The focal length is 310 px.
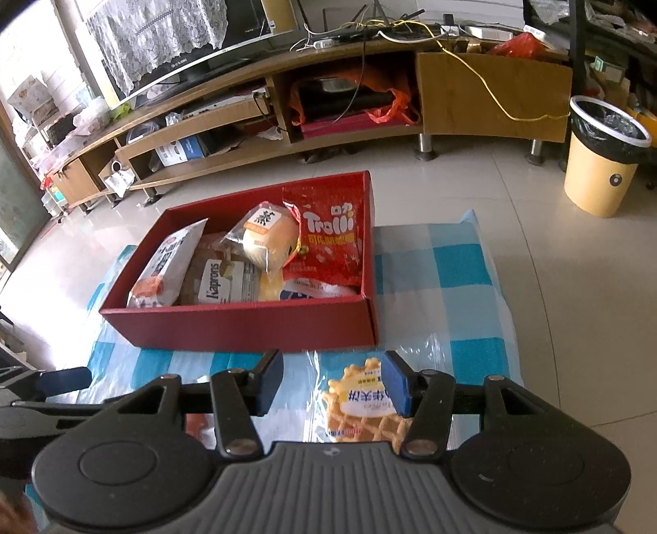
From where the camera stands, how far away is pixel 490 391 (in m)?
0.07

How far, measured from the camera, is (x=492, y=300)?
10.18 inches

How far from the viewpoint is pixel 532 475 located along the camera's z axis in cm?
4.0

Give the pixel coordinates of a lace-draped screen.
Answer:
(172,37)

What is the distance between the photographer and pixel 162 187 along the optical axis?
1.20m

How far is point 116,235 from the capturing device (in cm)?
108.2

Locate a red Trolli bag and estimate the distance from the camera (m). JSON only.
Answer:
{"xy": [328, 242], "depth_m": 0.274}

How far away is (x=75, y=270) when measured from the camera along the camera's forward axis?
3.414ft

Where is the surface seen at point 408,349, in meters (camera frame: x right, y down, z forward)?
(0.064, 0.053, 0.246)

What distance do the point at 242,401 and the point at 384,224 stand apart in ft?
2.31

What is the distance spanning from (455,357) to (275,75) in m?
0.83

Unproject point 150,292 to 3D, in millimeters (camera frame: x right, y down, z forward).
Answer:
(-177, 7, 263)

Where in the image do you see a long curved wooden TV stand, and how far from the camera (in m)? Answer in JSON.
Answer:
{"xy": [501, 93], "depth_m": 0.569}

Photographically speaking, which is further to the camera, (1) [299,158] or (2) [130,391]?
(1) [299,158]

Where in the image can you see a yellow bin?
(604, 156)

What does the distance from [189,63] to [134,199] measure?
75.2 centimetres

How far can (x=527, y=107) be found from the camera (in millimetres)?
571

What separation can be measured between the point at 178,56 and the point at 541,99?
3.843 feet

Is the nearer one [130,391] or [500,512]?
[500,512]

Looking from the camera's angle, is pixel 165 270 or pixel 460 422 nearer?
pixel 460 422

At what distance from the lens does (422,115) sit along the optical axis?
70.2 centimetres
